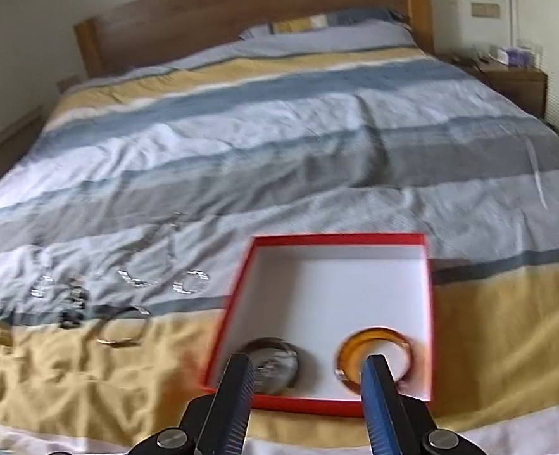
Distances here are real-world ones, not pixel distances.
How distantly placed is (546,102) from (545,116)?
0.075m

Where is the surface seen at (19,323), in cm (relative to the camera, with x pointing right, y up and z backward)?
(-39.6, -13.3, -48.3)

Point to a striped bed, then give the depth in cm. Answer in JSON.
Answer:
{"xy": [520, 315], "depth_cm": 33.5}

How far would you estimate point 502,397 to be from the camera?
0.275 m

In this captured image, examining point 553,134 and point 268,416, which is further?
point 553,134

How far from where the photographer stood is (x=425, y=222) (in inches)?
19.11

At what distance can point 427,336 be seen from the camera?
1.143ft

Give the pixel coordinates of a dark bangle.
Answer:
(280, 362)

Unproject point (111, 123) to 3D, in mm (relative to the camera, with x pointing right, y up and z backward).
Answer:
(-635, 400, -1349)

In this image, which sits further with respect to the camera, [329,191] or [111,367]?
[329,191]

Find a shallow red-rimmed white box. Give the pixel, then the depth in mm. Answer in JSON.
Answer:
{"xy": [330, 245], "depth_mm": 456}

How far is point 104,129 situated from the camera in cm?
130.0

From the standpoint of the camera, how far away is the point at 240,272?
435 millimetres

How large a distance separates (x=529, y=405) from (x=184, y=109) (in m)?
1.228

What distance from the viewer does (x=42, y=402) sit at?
348 millimetres

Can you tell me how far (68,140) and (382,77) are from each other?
44.90 inches

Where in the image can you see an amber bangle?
[409, 343]

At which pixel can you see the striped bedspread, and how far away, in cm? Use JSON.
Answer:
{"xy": [552, 315], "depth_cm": 32.2}

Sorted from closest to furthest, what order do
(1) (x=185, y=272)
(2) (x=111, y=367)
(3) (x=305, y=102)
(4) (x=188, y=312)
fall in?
(2) (x=111, y=367) < (4) (x=188, y=312) < (1) (x=185, y=272) < (3) (x=305, y=102)

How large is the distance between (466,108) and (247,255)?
660mm

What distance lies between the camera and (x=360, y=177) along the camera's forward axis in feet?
1.967

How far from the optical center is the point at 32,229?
73.5 cm
